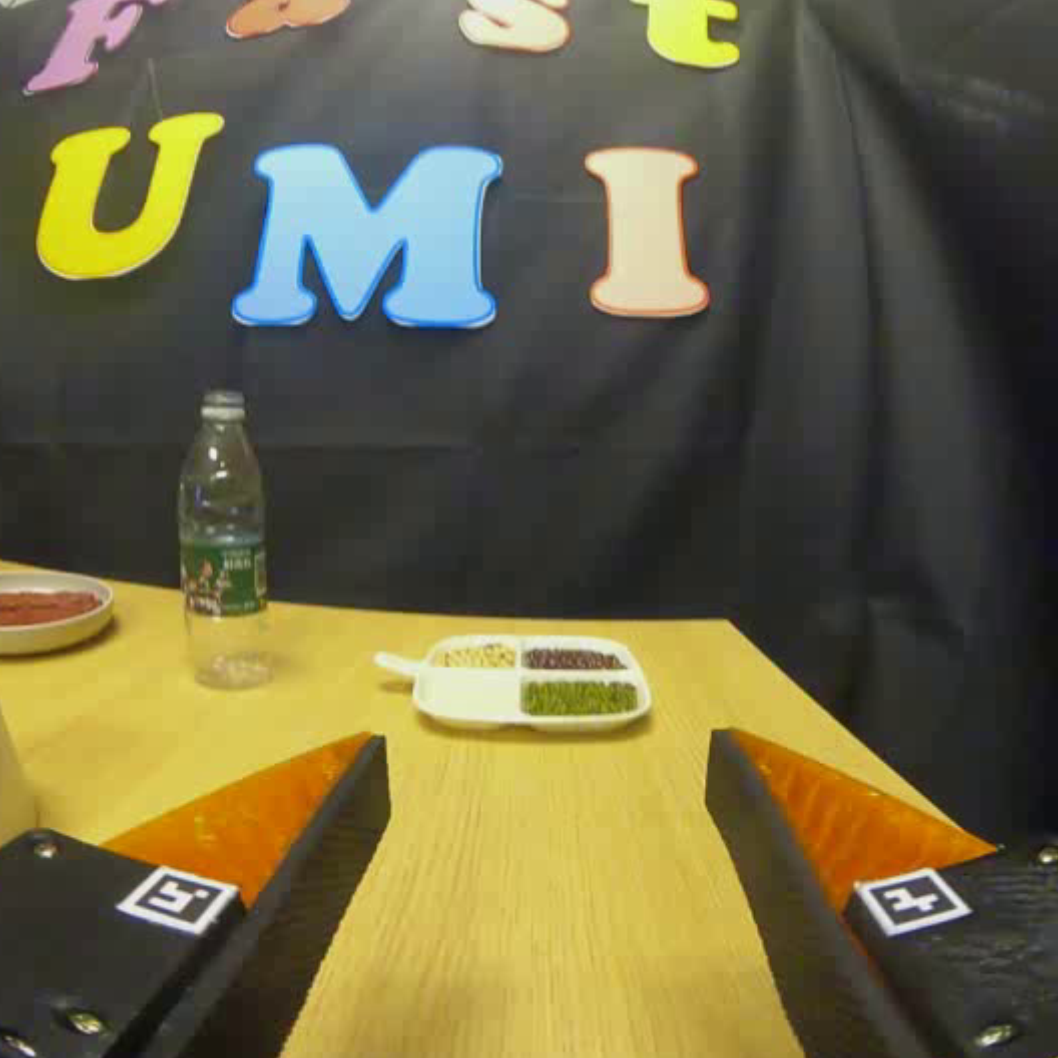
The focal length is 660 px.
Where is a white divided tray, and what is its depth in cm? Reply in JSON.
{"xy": [471, 696], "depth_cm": 36.9}
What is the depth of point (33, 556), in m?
0.71
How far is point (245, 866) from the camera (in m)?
0.08
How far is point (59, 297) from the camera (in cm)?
70.9
